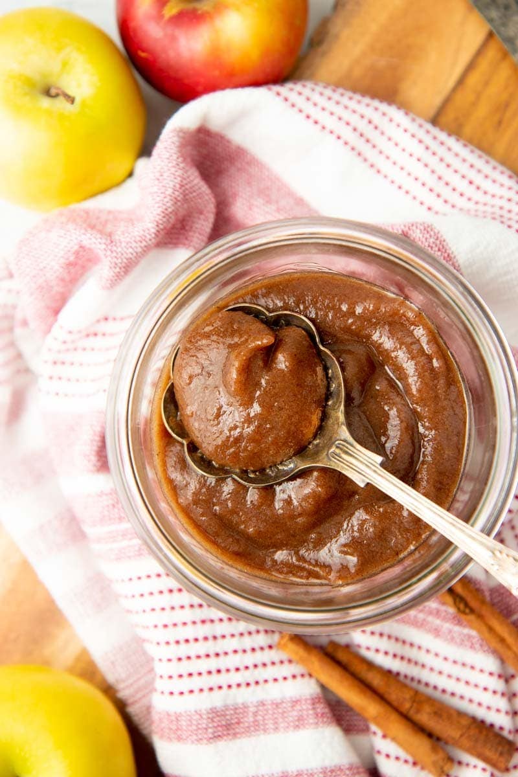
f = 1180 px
What distance is there between the jar with apple butter at (284, 413) and the spot at pixel (408, 205)?
Answer:
Around 4.0 inches.
how far away is the spot at pixel (179, 544) from the camera in this shot
Answer:
Looks like 12.7 inches.
Which has the larger distance to the camera, the spot at pixel (408, 205) or the jar with apple butter at (284, 413)?
Answer:
The spot at pixel (408, 205) is further away.
What's the z-distance of the spot at pixel (397, 429) from the camera?
Answer:
I'd estimate 12.1 inches.
camera to the spot at pixel (0, 182) distance pls
Answer:
It's about 14.4 inches away.
